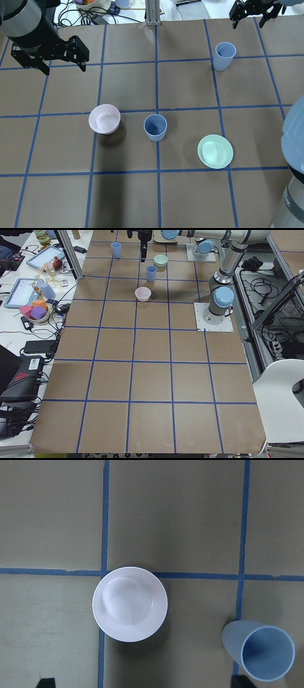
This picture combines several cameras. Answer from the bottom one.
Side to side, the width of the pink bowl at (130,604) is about 124 millimeters.
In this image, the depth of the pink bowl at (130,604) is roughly 495 millimeters.
